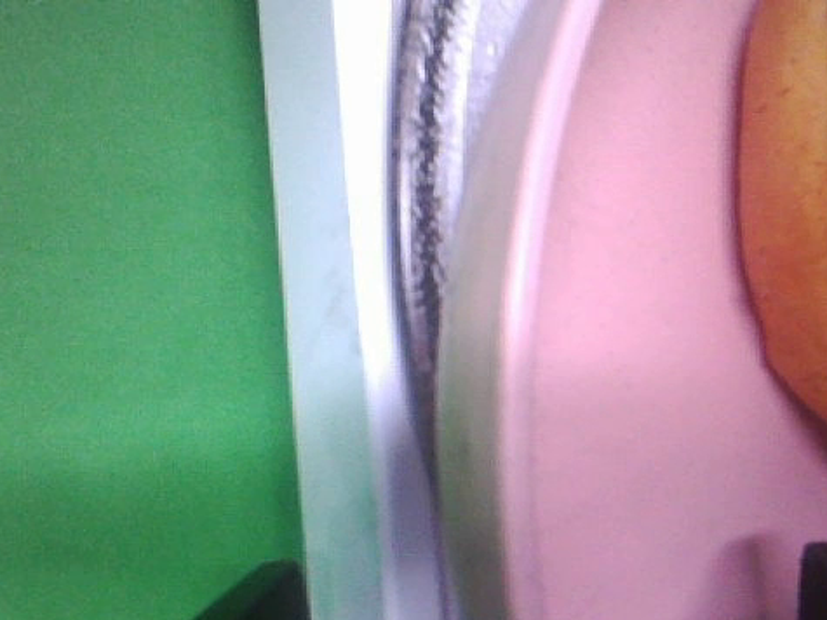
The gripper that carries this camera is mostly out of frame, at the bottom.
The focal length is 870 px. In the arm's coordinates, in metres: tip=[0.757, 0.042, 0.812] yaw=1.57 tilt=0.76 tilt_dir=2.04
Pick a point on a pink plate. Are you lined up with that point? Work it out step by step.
Pink plate: at (638, 521)
Going straight down, the gripper lands at: (545, 613)
Offset right in the picture ≈ 0.015 m
Offset up in the picture ≈ 0.011 m
Picture right, in the arm's axes = (cos(yaw), sin(yaw)) = (cos(1.57), sin(1.57)) = (0.001, 1.000)
Picture up, in the arm's axes = (-sin(yaw), cos(yaw)) = (-1.000, 0.001)
Move = offset right × picture right + offset up × picture up = 0.015 × (0.001, 1.000) + 0.011 × (-1.000, 0.001) = (-0.011, 0.015) m
Target = tip + move = (0.757, 0.042) + (-0.011, 0.015) = (0.746, 0.057) m
Distance to move = √((-0.011)² + 0.015²) = 0.019 m
Lined up (within 0.02 m)? 0.019 < 0.02, so yes
